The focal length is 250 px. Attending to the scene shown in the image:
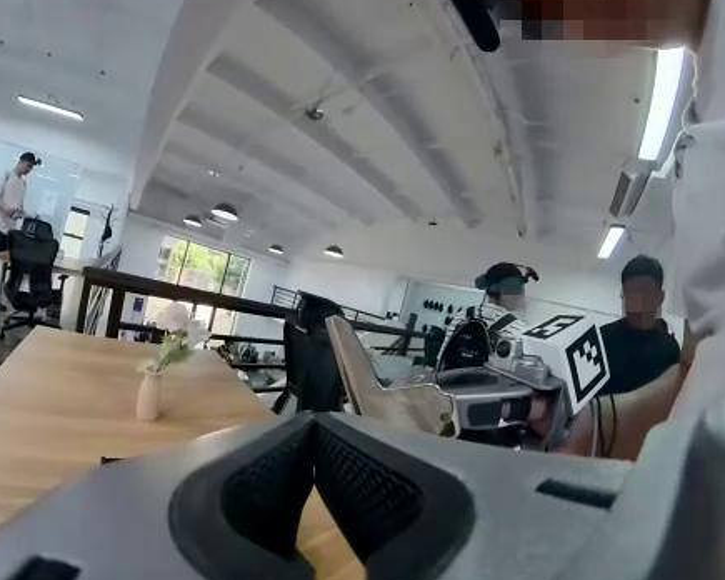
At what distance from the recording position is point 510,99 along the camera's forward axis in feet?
6.920

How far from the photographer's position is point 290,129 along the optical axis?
3.665 m

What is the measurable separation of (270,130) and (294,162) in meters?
1.063

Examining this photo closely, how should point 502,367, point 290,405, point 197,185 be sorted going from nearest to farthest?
point 502,367, point 290,405, point 197,185

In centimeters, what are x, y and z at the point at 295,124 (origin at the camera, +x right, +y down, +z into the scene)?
(-92.5, -257.7, 338.0)

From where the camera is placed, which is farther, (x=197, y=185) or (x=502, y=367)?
(x=197, y=185)

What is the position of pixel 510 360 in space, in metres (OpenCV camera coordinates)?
(0.150, 0.069, 0.240)

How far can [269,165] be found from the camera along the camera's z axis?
4.509 metres

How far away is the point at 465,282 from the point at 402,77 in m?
4.253

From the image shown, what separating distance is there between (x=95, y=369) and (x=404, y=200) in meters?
6.044

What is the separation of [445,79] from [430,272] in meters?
4.161

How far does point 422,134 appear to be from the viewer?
340.0 cm

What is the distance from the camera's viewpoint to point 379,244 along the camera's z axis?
659.6 cm

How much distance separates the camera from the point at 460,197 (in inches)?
192.10

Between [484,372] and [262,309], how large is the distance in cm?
138.6

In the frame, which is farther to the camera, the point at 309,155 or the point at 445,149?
the point at 309,155

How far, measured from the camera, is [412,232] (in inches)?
249.34

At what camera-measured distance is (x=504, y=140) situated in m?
2.633

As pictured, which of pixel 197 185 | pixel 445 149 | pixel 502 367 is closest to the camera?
pixel 502 367

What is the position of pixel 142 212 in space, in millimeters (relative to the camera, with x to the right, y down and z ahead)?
(-5782, -2173, 4985)

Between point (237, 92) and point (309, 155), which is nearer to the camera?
point (237, 92)

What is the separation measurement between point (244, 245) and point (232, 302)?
18.042ft

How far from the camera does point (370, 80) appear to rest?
8.273 feet
